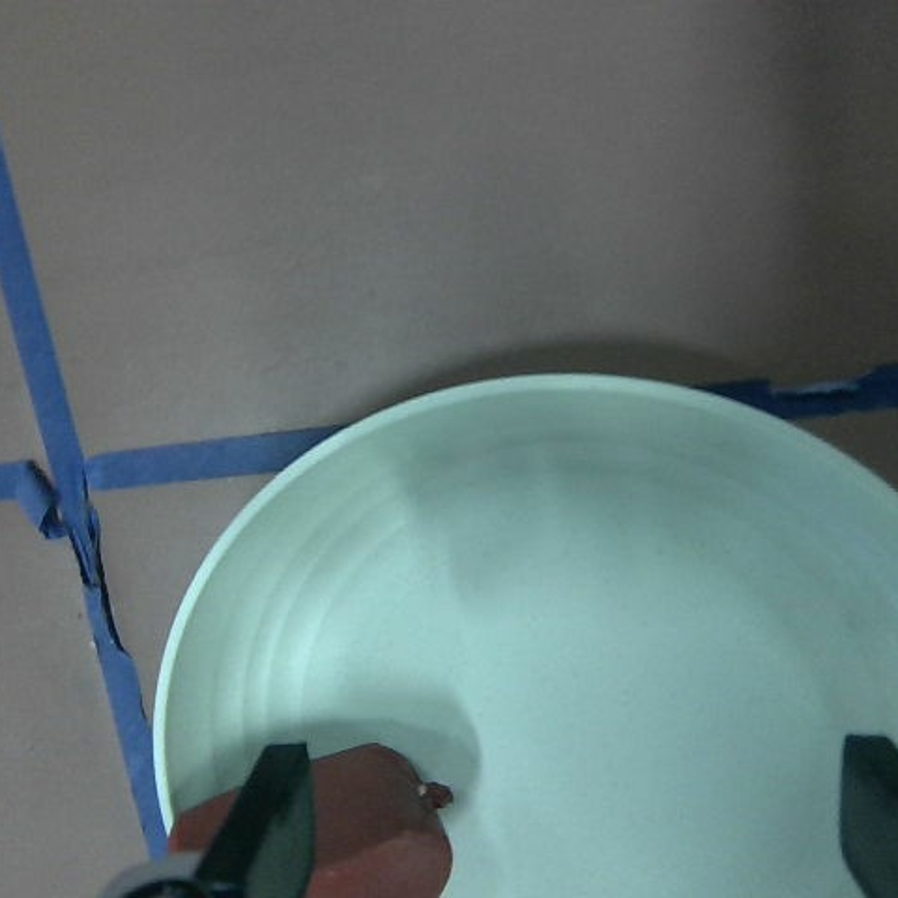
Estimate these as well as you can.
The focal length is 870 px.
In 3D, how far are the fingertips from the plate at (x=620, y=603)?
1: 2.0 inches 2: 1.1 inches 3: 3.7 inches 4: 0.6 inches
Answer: 1: 2.0 inches
